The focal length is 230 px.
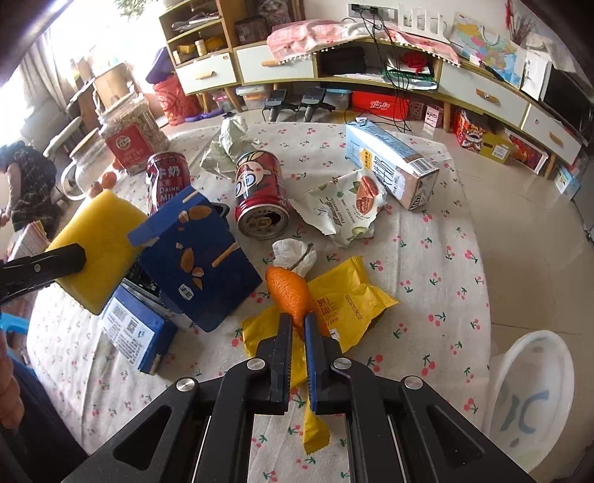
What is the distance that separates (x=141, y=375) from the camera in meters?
0.169

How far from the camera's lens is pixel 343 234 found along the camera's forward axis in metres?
0.214

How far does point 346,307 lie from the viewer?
0.567 ft

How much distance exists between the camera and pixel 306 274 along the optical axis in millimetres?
192

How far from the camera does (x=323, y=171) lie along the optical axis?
0.265 m

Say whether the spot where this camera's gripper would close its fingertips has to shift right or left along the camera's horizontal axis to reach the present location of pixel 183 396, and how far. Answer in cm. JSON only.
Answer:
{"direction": "left", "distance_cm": 3.9}

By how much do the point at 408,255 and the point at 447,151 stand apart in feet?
0.773

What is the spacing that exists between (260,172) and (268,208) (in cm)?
4.3

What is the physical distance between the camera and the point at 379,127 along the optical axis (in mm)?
227

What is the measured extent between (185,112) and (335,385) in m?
1.630

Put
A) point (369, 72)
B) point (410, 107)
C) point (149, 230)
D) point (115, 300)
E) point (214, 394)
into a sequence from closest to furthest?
point (214, 394) → point (149, 230) → point (115, 300) → point (369, 72) → point (410, 107)

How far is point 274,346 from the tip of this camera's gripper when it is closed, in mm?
39

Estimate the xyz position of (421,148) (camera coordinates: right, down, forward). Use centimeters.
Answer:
(18.5, -17.0, 27.8)

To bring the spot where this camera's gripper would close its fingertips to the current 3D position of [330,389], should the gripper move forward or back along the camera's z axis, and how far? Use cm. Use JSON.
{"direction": "back", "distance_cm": 6.0}

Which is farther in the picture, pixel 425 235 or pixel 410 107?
pixel 410 107

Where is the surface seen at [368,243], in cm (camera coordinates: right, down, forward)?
(6.7, -1.7, 21.1)

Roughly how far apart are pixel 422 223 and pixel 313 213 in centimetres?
11.7

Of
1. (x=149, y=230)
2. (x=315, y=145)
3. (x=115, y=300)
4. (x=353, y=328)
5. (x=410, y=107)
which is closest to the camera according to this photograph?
(x=149, y=230)

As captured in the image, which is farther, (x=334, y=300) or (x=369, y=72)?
(x=369, y=72)

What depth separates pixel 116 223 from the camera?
0.401 feet

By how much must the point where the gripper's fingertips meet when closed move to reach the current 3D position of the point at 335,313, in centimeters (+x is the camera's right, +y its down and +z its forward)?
(2.7, 0.4, 4.3)

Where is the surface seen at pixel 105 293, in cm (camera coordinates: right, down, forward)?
(-14.0, 2.3, 12.1)

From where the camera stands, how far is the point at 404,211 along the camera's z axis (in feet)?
0.729

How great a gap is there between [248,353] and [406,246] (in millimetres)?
171

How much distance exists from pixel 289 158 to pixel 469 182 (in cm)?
78.4

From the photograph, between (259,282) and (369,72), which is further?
(369,72)

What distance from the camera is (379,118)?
0.898 m
